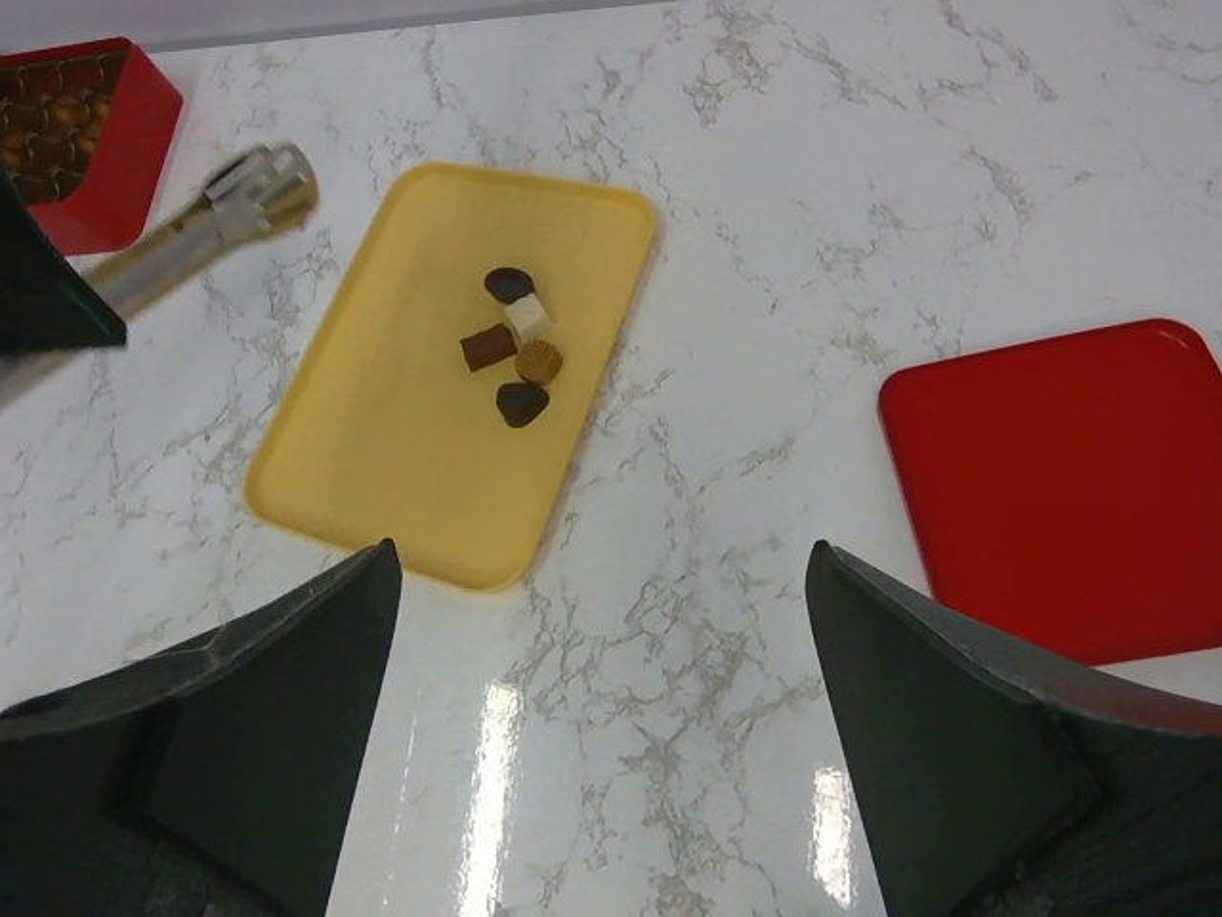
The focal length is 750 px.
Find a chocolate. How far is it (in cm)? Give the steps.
Position in the image: (485, 348)
Edge pixels: (464, 357), (512, 337)
Span in pixels = √((512 − 464)² + (357 − 337)²) = 52 px
Actual span ≈ 3.5 cm
Depth = focal length × actual span / span in pixels = 750 × 3.5 / 52 = 50.5 cm
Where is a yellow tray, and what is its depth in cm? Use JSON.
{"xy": [388, 440], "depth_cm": 51.3}
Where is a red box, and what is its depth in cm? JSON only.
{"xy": [96, 211], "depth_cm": 60.0}
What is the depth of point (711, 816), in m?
0.396
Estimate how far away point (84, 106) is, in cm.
67.3
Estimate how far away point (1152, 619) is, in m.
0.383
